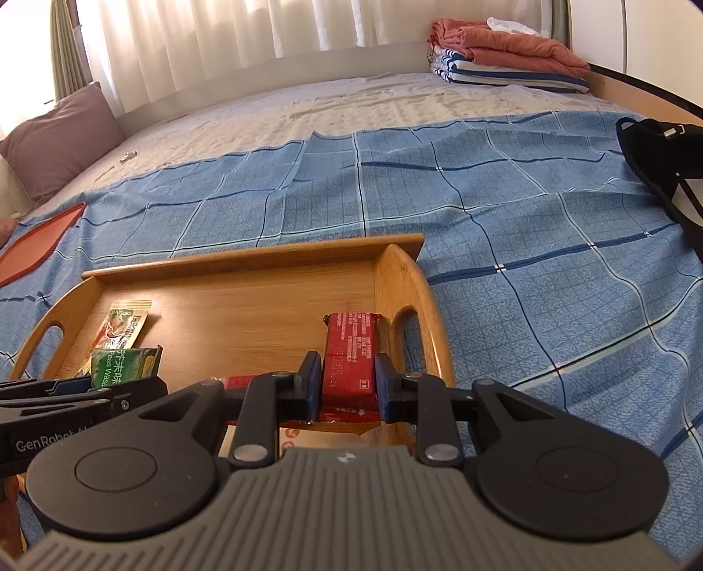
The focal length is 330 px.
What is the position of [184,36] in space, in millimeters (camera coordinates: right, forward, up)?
(-733, 1018, 1093)

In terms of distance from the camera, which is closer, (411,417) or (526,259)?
(411,417)

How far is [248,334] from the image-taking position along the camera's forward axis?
22.6 cm

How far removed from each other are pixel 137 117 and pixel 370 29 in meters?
1.184

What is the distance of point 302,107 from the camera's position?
84.1cm

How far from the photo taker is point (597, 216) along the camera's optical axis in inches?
10.90

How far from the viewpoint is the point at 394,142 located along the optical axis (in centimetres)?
49.8

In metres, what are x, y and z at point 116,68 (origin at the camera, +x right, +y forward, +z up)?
(-1.149, 1.049, 1.049)

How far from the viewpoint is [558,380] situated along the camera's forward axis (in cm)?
16.2

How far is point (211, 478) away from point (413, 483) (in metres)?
0.035

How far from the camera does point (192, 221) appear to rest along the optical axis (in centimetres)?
37.7

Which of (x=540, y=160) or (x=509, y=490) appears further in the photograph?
(x=540, y=160)

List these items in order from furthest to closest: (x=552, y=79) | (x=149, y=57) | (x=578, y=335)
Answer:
(x=149, y=57), (x=552, y=79), (x=578, y=335)

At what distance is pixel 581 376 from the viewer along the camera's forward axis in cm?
16.0

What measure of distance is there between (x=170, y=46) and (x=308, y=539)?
5.571ft

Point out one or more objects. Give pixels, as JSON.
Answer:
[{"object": "red snack bar", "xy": [351, 350]}, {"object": "pillow", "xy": [57, 140]}]

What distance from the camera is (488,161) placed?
0.396 m

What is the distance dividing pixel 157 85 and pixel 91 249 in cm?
129.0
